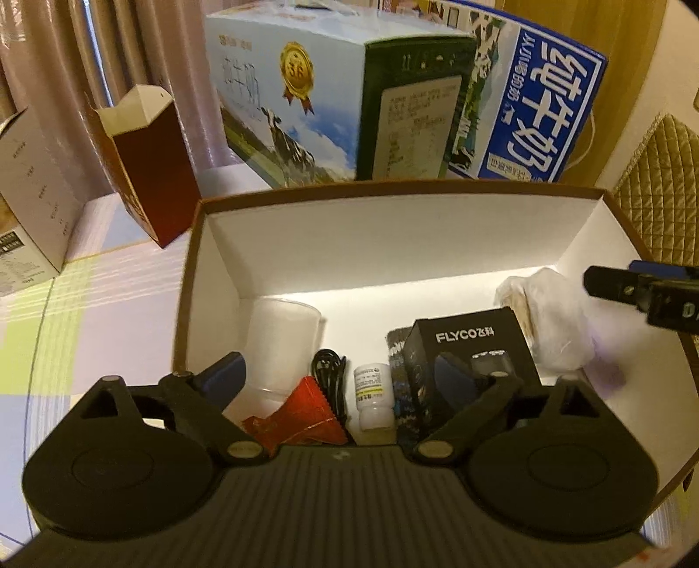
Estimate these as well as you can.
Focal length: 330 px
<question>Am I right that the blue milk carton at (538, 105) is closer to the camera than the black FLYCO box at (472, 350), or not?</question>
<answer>no</answer>
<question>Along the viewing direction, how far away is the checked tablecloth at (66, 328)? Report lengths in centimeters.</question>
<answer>Roughly 25.2 centimeters.</answer>
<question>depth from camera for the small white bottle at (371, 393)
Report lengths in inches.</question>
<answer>I'd say 8.4 inches.</answer>
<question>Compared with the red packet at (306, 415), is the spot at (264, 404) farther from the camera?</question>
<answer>yes</answer>
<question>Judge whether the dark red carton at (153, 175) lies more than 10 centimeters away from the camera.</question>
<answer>yes</answer>
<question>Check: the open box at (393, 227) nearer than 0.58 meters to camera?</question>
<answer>yes</answer>
